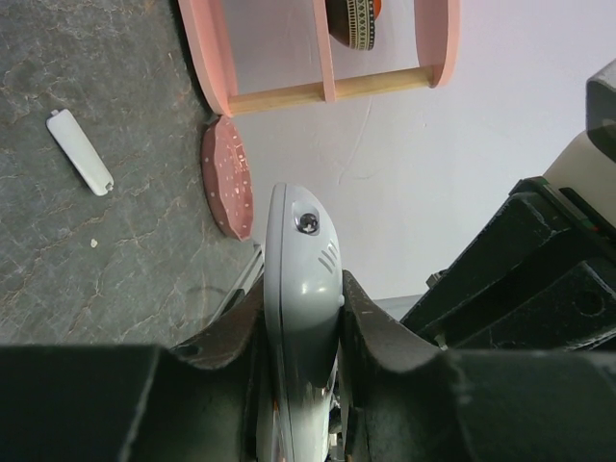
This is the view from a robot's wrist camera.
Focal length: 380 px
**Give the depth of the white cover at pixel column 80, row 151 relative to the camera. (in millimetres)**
About 262 mm.

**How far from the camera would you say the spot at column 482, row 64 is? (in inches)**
About 27 in.

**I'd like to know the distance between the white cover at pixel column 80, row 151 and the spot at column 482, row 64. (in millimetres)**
About 686 mm.

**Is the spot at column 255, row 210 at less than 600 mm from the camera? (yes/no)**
No.

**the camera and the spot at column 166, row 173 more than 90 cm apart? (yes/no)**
No.

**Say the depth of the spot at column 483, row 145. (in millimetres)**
About 734 mm.

